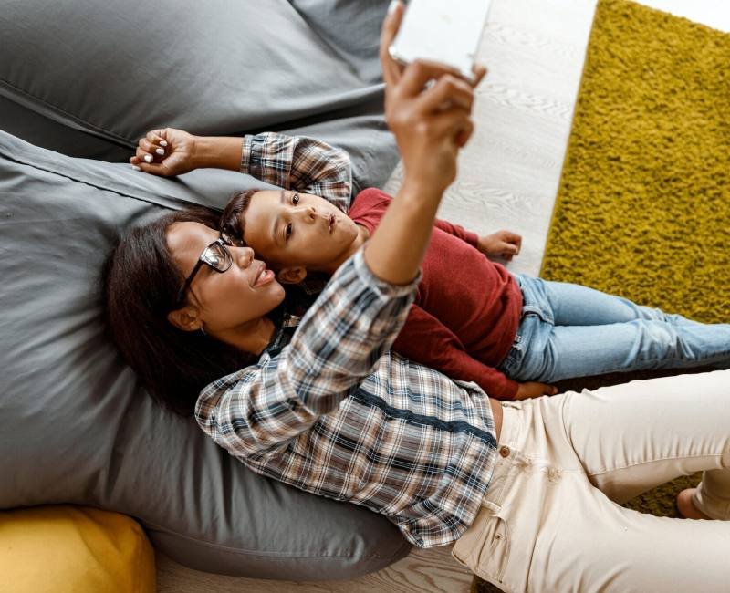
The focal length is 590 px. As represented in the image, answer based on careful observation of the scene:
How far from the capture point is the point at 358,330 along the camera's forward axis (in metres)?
0.65

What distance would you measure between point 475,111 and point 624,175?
0.42 m

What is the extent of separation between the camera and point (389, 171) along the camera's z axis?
4.47 ft

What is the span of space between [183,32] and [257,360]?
0.69 metres

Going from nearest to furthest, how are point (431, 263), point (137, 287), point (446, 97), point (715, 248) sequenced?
point (446, 97), point (137, 287), point (431, 263), point (715, 248)

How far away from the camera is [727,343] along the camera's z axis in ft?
4.06

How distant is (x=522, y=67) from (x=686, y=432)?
1083 millimetres

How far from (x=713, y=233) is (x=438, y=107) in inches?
47.3

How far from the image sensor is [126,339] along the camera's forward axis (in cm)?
98

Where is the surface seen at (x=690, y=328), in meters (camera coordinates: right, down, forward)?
(0.69, 0.07, 1.26)

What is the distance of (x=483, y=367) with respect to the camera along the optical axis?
1.17 m

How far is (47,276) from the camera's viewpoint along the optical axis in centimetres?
98

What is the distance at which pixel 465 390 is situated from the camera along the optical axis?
43.4 inches

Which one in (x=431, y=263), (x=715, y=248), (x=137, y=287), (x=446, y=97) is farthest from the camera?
(x=715, y=248)

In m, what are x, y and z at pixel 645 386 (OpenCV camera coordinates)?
(0.51, 0.16, 1.08)

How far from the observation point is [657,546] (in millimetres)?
940

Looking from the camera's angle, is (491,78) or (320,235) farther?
(491,78)

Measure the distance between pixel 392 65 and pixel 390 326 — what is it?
0.27 meters

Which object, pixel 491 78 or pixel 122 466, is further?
pixel 491 78

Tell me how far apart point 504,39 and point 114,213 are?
3.90 ft

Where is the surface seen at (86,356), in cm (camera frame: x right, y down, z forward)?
(-46, 10, 97)

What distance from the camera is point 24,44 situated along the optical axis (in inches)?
43.4
